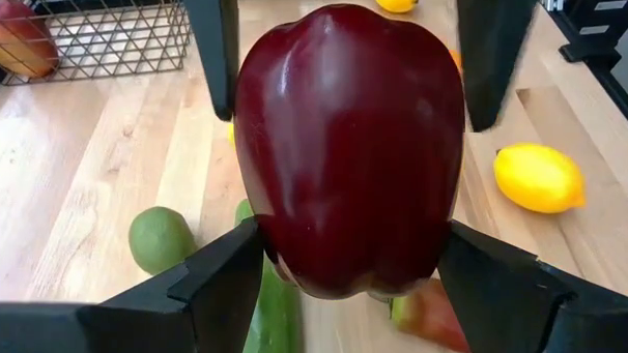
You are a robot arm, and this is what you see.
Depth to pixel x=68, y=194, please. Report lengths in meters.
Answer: 0.333 m.
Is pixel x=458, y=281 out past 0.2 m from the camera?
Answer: No.
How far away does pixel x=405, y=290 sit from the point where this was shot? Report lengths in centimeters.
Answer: 9.9 cm.
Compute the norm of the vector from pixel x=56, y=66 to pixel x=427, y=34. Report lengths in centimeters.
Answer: 52.8 cm.
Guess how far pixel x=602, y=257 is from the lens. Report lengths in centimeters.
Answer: 25.3 cm.
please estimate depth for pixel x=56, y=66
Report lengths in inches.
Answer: 17.6 in.
